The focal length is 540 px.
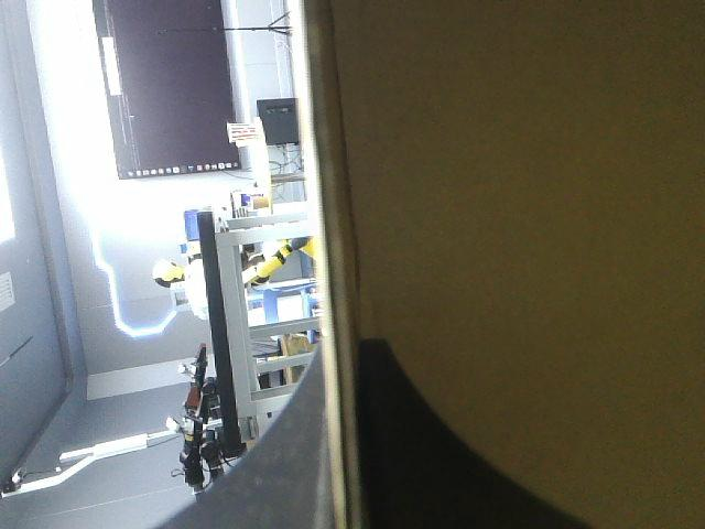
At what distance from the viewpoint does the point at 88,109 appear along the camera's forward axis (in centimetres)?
500.2

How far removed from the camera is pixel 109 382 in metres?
5.457

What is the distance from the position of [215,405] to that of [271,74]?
375.7cm

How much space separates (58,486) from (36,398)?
94.7cm

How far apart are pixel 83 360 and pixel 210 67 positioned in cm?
313.1

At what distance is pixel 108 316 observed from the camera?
17.684ft

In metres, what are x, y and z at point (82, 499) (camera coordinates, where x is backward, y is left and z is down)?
(-4.084, 1.973, 1.949)

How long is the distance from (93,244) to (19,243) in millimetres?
619

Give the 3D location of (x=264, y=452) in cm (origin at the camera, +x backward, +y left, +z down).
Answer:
(-7.6, 1.2, 3.0)

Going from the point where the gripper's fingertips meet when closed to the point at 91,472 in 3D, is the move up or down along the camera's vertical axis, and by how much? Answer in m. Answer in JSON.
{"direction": "down", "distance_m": 1.827}

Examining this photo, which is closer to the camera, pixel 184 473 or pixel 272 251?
pixel 184 473

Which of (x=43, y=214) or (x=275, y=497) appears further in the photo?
(x=43, y=214)

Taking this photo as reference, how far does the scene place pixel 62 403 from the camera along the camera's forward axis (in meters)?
5.253

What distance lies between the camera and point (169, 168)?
513.3cm

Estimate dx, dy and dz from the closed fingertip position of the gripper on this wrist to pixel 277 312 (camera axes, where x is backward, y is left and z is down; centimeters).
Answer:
(-476.2, 64.0, 64.2)

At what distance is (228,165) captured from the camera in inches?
205.15

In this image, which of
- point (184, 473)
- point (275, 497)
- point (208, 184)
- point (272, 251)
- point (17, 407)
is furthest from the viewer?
point (208, 184)

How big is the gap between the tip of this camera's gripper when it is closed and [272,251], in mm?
3819

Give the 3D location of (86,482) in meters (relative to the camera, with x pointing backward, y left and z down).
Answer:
(-4.253, 2.020, 1.893)

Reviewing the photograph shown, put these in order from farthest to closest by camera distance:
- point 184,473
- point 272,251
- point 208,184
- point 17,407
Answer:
point 208,184 > point 17,407 > point 272,251 > point 184,473

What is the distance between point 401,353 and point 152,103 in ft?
17.489

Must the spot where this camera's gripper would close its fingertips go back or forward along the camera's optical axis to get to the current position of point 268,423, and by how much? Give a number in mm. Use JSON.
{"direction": "forward", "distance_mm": 1847}

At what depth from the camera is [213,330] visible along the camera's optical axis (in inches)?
73.19

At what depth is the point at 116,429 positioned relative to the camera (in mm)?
4934

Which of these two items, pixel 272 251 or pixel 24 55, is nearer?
pixel 272 251

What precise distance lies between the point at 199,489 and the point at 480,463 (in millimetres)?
2163

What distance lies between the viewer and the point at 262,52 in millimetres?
5096
